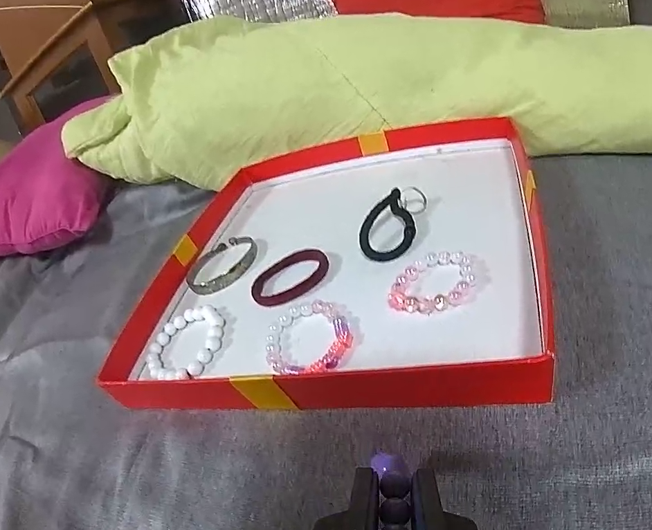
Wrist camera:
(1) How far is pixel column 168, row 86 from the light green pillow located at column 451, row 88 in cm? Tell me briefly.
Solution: Best guess: 31.4 cm.
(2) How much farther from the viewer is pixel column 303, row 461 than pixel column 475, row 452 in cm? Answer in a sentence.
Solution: It's 2.6 cm deeper.
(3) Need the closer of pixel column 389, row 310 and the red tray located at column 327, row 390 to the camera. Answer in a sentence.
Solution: Pretty sure it's the red tray located at column 327, row 390.
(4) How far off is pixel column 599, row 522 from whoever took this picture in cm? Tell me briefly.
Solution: About 10.3 cm.
